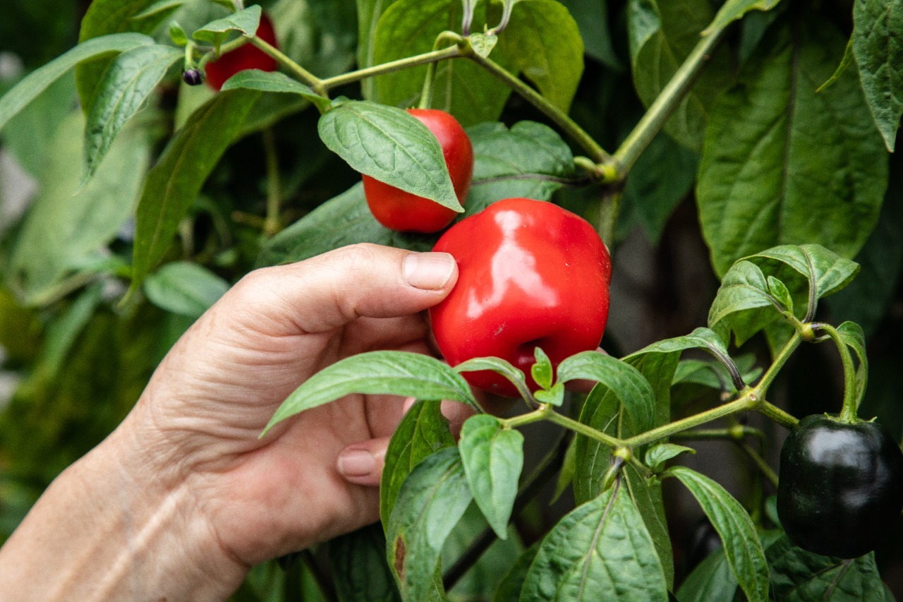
Q1. how wide the background leaf at 790,153 is? A rough figure will do.
A1. Approximately 6 cm

Q2. how wide the glossy red pepper at 522,289 is? A rough figure will do.
A2. Approximately 5 cm

Q3. From the glossy red pepper at 522,289, how far is the background leaf at 790,153? A rough figure will do.
A3. Approximately 12 cm

